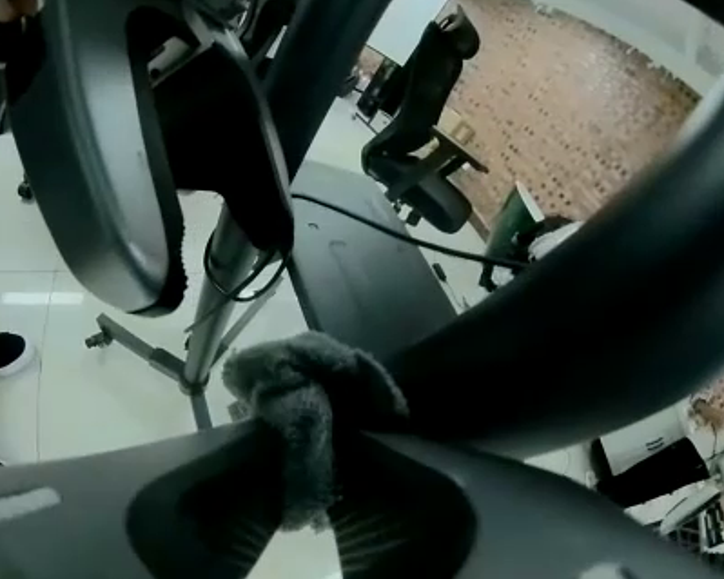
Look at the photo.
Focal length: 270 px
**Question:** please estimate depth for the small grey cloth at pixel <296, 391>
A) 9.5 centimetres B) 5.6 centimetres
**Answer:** A

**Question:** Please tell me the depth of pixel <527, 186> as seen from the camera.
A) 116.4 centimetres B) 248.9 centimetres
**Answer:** B

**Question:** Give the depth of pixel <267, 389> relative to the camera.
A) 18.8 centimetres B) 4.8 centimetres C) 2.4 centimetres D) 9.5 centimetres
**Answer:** D

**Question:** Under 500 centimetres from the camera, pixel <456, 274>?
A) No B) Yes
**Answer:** B

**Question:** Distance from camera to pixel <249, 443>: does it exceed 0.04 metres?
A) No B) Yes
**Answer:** B

